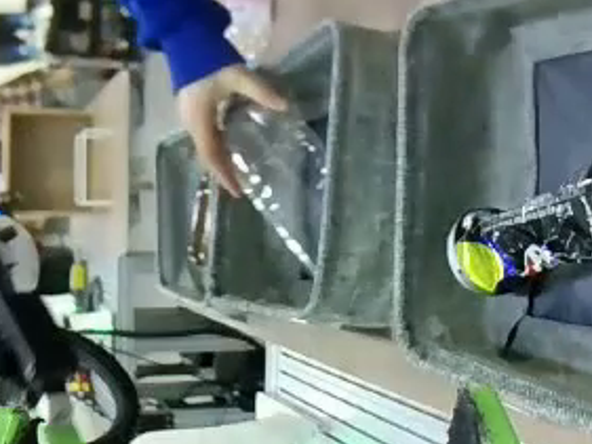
Input: At what distance from the camera does point (x=152, y=318) appear, in m? Roughly is fine. Digits only.
Output: 2.5
Input: Tell me the distance between the camera and point (x=112, y=230). Give it in m. Roughly is fine. Digits only.
Output: 2.4
Input: Is the separation between point (x=428, y=173) and the camera under 1 m?
Output: Yes.
Input: Find the depth of point (x=100, y=308). Give it in m. Roughly is fine. Digits only.
Output: 2.5
Input: Depth to point (x=76, y=87), please. Give it in m. Roughly is fine. Digits only.
Output: 4.8
Input: Could you work out the distance between point (x=460, y=228) and point (x=76, y=87), in m? Roughly is fine. Digits only.
Output: 4.7
Input: Give me the depth of point (x=460, y=228). Give it in m. Roughly is fine. Digits only.
Output: 0.5
